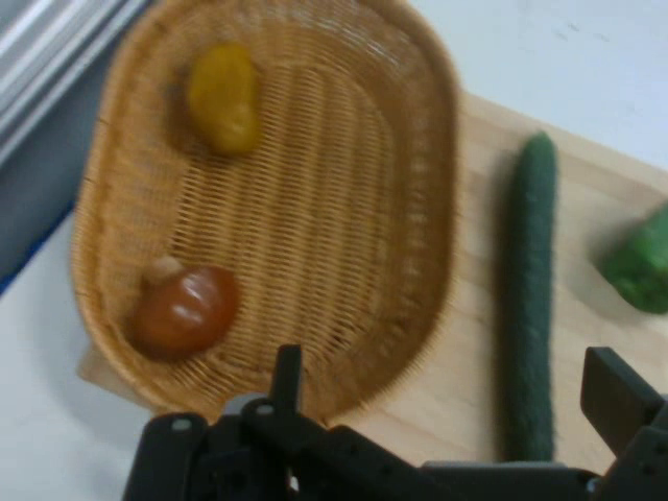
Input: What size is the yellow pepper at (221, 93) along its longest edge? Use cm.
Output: 8.7cm
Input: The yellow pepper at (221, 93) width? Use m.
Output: 0.053m
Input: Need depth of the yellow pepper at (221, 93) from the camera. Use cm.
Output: 48.7cm
